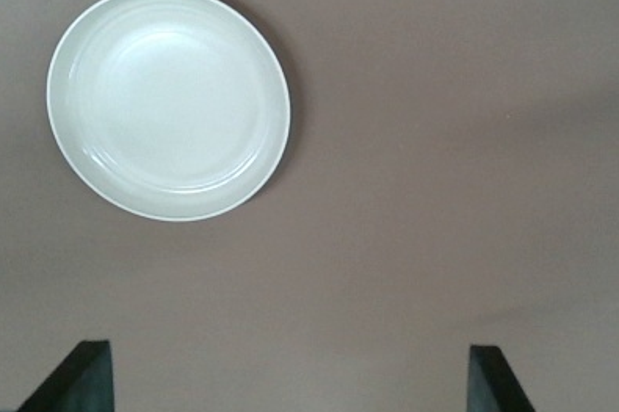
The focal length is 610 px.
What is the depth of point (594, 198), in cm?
53.2
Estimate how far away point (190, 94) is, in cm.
50.7
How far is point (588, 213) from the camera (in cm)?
53.7
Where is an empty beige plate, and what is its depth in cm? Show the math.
Location: (170, 102)
Opposite edges: (81, 16), (257, 192)
Size in pixels = √((257 − 81)² + (192 − 16)²) = 249 px
True size ≈ 19.9 cm
Distance = focal length × true size / size in pixels = 610 × 19.9 / 249 = 48.8 cm
